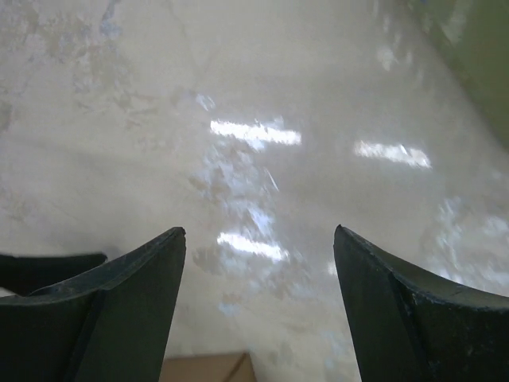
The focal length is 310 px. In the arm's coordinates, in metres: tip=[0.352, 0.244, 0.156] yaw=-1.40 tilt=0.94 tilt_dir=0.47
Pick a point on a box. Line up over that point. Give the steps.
Box: pixel (221, 368)
Going straight down, the gripper lands at: (319, 216)
Gap right in the image ≈ -0.089 m
Gap up in the image ≈ -0.145 m
Image right, in the arm's axes = (cos(yaw), sin(yaw)) = (cos(-1.40), sin(-1.40)) = (0.170, -0.985)
Image up, in the arm's axes = (-sin(yaw), cos(yaw)) = (0.985, 0.170)
Move = gap right · image right + gap up · image up = -0.089 · (0.170, -0.985) + (-0.145) · (0.985, 0.170) = (-0.158, 0.063) m
Goal = tip + move = (0.352, 0.244) + (-0.158, 0.063) = (0.194, 0.307) m
Length of the move = √((-0.158)² + 0.063²) = 0.170 m
Lined up already (within 0.02 m)? 0.170 ≥ 0.02, so no
